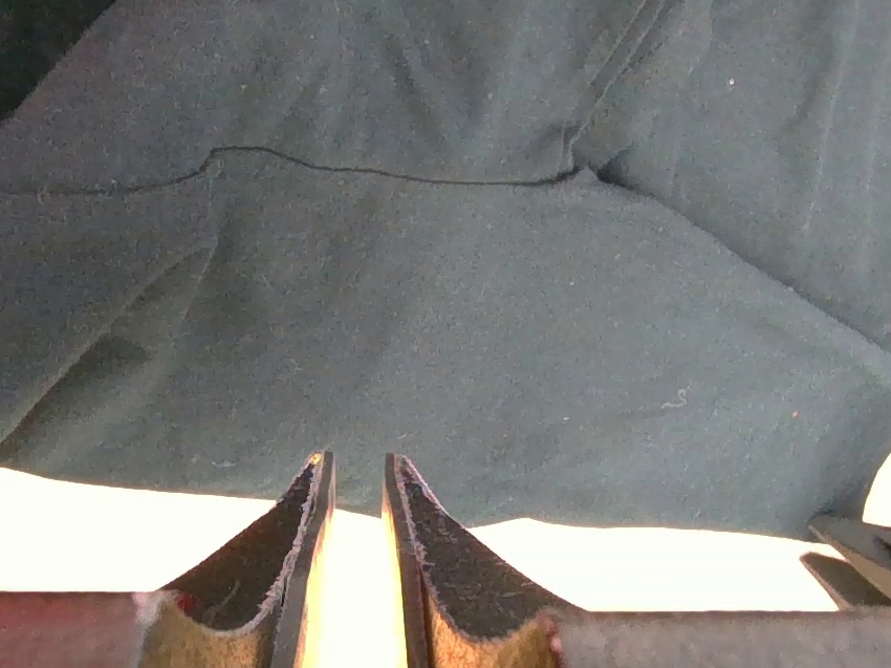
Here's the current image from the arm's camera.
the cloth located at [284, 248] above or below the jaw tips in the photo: above
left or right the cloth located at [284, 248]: left
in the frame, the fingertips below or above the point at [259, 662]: above
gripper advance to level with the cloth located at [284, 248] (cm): 7
